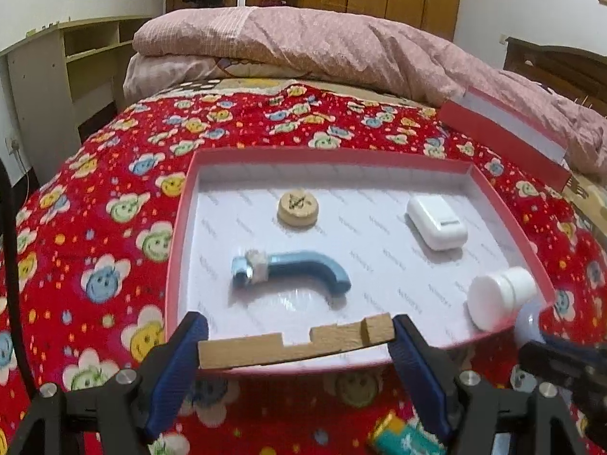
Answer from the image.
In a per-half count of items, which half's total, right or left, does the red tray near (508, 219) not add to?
Left
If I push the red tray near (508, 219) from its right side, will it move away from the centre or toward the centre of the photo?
Toward the centre
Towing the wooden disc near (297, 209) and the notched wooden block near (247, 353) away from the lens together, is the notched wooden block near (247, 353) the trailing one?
Yes
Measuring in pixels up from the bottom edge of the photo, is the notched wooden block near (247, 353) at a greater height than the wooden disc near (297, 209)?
No
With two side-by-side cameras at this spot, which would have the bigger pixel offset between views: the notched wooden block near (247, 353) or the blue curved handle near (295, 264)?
The notched wooden block
